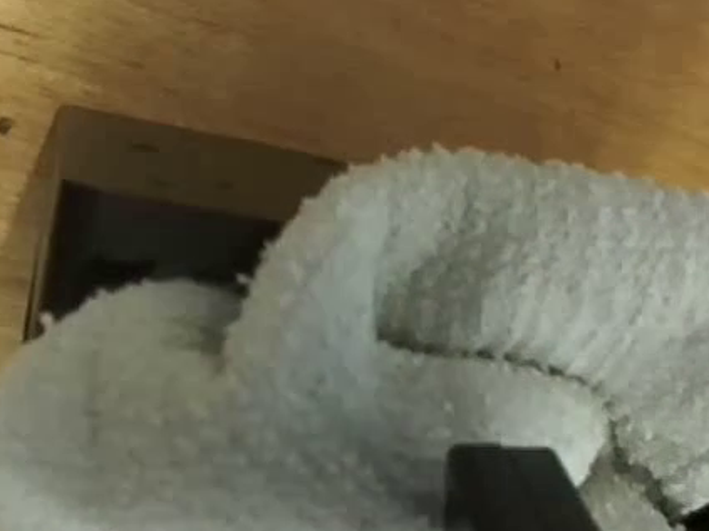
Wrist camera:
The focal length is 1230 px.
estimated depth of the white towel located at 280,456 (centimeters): 17
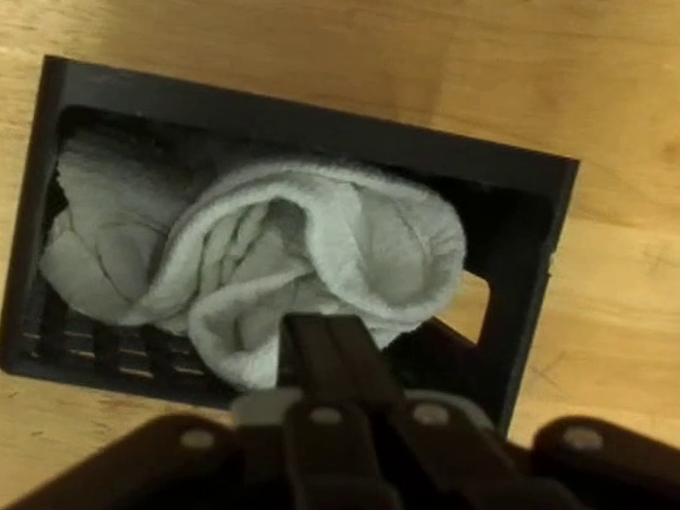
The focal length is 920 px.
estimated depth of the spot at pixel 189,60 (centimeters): 34
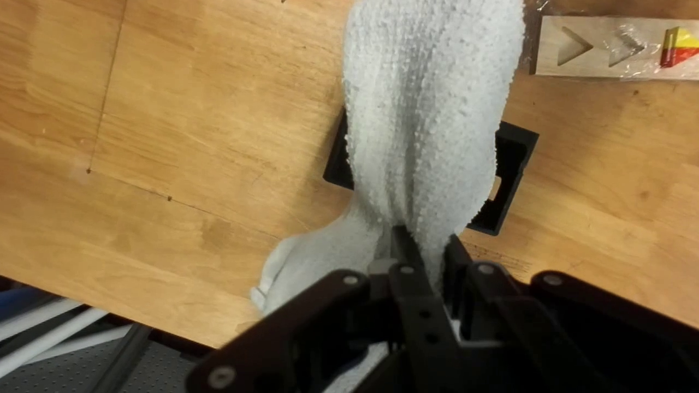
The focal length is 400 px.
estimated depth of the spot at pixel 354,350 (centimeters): 12
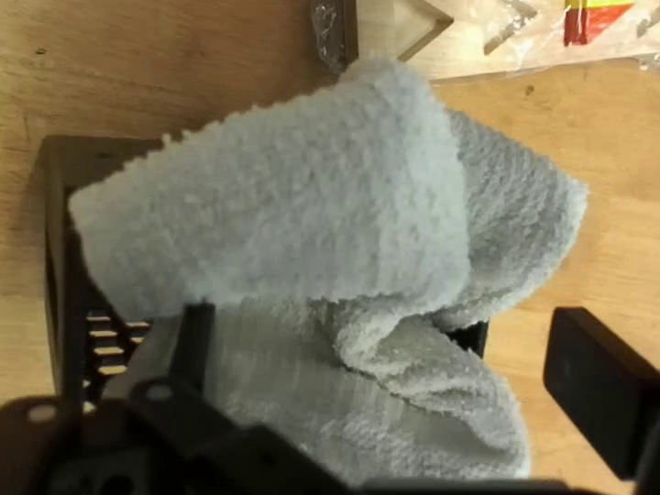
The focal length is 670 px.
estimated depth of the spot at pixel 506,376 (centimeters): 42
